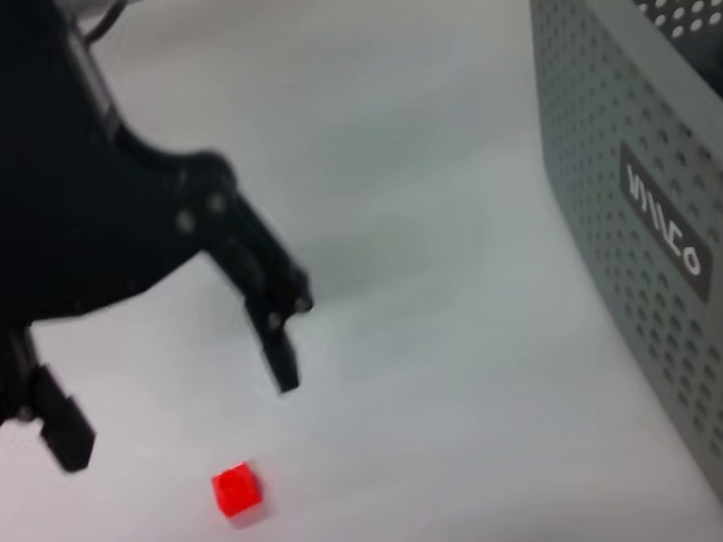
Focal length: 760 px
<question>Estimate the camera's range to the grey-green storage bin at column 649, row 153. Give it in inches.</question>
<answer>9 inches</answer>
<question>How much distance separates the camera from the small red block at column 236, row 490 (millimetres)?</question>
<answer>308 millimetres</answer>
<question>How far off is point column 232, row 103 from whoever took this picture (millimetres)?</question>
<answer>507 millimetres</answer>
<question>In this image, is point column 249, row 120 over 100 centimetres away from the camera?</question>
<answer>No</answer>
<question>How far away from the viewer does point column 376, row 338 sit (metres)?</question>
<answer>0.35 metres</answer>
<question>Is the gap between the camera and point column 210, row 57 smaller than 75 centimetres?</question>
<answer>Yes</answer>
